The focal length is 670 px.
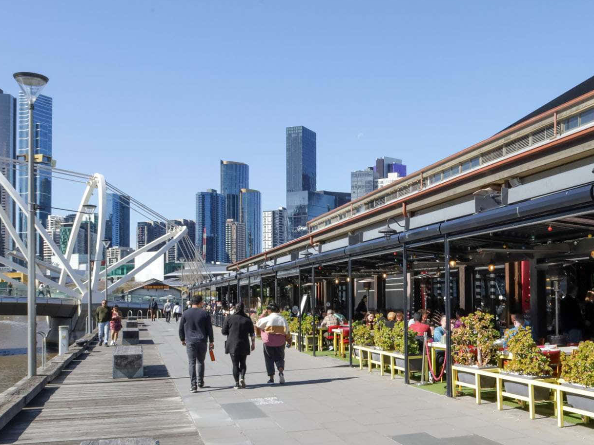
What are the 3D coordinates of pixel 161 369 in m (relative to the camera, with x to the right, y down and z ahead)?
(-3.38, 3.67, 16.70)

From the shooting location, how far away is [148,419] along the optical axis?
971 centimetres

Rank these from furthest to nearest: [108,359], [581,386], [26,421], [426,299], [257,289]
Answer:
1. [257,289]
2. [426,299]
3. [108,359]
4. [26,421]
5. [581,386]

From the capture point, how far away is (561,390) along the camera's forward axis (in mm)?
8242

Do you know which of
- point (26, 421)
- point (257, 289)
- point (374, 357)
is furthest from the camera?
point (257, 289)

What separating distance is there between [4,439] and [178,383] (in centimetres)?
531

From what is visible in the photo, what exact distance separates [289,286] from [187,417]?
2843 centimetres

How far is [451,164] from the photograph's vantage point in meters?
23.0

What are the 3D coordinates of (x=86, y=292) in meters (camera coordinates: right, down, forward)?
(-19.58, 6.56, 62.58)

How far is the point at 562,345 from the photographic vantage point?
41.6 ft

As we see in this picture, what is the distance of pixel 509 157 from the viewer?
57.6ft

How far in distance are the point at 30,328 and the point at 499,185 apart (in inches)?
495

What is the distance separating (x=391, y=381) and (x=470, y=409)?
3391 millimetres

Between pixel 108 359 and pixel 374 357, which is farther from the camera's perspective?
pixel 108 359

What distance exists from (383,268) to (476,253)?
7401 mm

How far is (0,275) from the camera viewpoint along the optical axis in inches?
2311

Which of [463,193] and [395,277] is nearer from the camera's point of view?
[463,193]

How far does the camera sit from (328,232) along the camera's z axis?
33.4 m

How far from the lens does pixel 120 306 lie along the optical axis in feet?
241

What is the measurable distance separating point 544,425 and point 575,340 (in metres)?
6.57

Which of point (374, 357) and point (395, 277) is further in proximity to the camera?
point (395, 277)

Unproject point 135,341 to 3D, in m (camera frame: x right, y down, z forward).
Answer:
(-5.64, 4.18, 23.48)

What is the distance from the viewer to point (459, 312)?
17.3 meters
